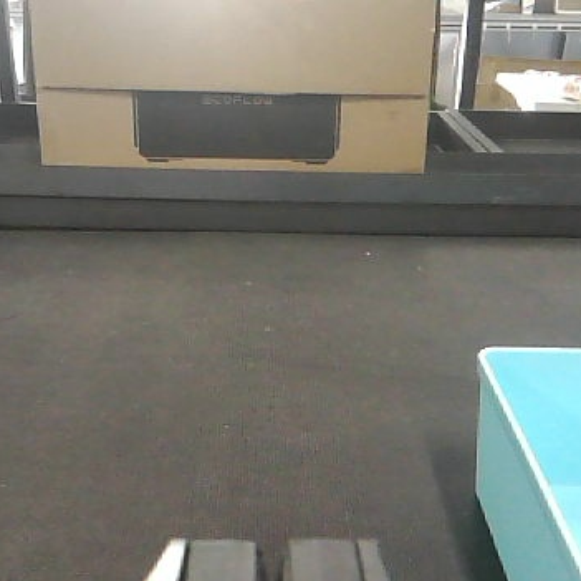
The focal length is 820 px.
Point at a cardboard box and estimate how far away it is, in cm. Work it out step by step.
Pixel: (159, 83)
Endpoints: (38, 86), (429, 86)
Apparent span = 429 - 38 = 391 px
Actual span ≈ 43.5 cm
Distance = focal length * actual span / apparent span = 820 * 43.5 / 391 = 91.2 cm
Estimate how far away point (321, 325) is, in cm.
75.1
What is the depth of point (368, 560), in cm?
10.6
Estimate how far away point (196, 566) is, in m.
0.105
